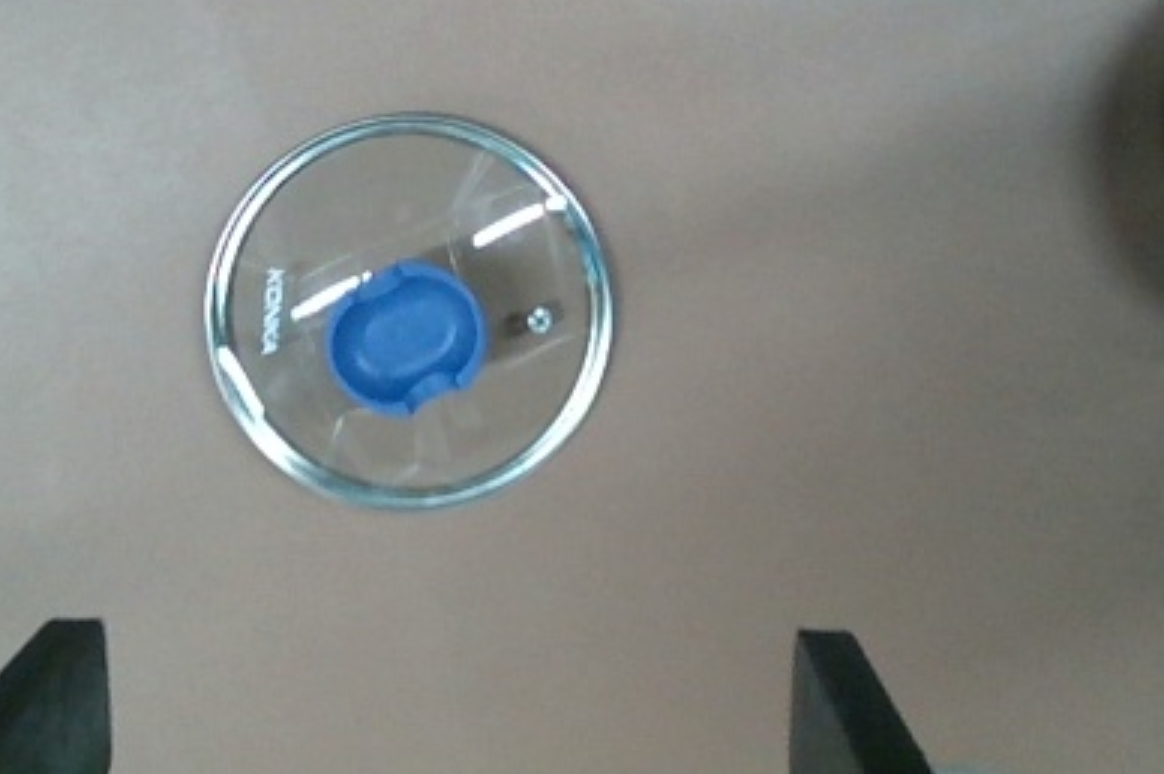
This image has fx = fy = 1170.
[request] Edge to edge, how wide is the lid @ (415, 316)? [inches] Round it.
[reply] Roughly 7 inches.
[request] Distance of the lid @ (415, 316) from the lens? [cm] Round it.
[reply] Roughly 45 centimetres.
